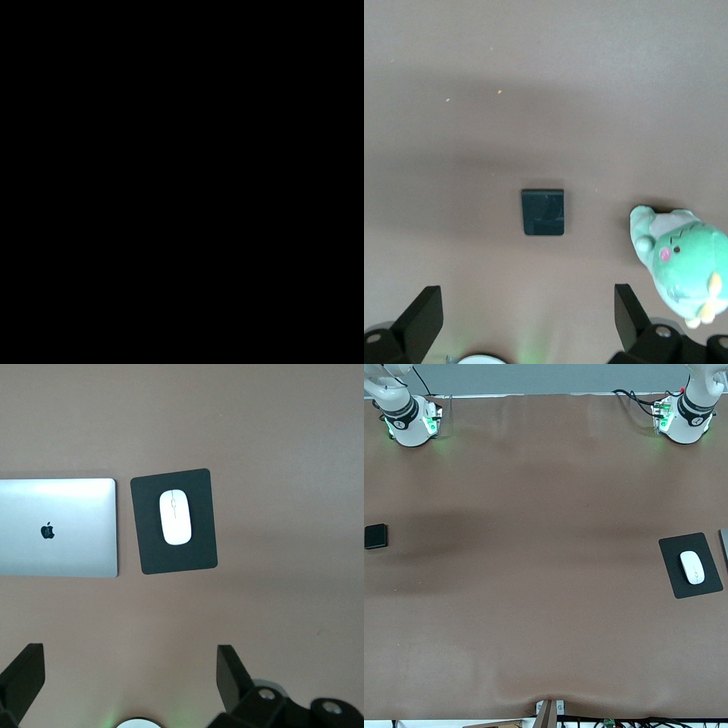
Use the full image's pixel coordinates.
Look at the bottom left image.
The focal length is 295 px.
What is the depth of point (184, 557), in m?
0.63
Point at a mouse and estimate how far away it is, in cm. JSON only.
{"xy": [175, 516], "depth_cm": 59.7}
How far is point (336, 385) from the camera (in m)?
0.55
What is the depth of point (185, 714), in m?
0.71
